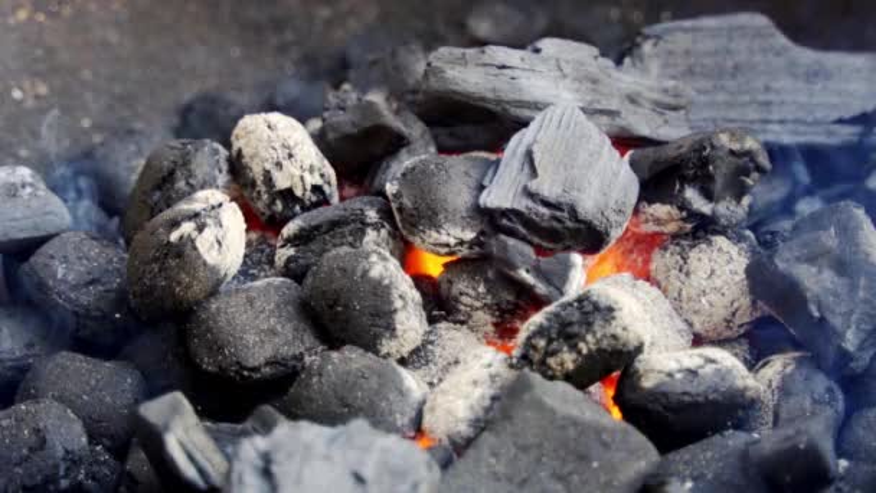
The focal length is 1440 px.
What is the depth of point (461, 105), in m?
0.646
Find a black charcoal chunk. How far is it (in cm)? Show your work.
Position in the image: (562, 185)
Endpoints: (497, 166), (634, 205)
Size in the image = √((634 − 497)² + (205 − 166)²) = 142 px
Real size ≈ 5.7 cm
Depth = focal length × real size / size in the image = 1440 × 5.7 / 142 = 57.8 cm
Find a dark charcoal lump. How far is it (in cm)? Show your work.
Position in the image: (356, 392)
Endpoints: (291, 387), (425, 397)
Size in the image = √((425 − 291)² + (397 − 387)²) = 134 px
Real size ≈ 4.9 cm
Depth = focal length × real size / size in the image = 1440 × 4.9 / 134 = 52.7 cm
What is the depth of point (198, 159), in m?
0.618
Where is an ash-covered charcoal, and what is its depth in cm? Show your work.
Position in the image: (548, 85)
Endpoints: (424, 77), (686, 103)
Size in the image = √((686 − 424)² + (103 − 77)²) = 263 px
Real size ≈ 11.8 cm
Depth = focal length × real size / size in the image = 1440 × 11.8 / 263 = 64.6 cm
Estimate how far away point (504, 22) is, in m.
0.763
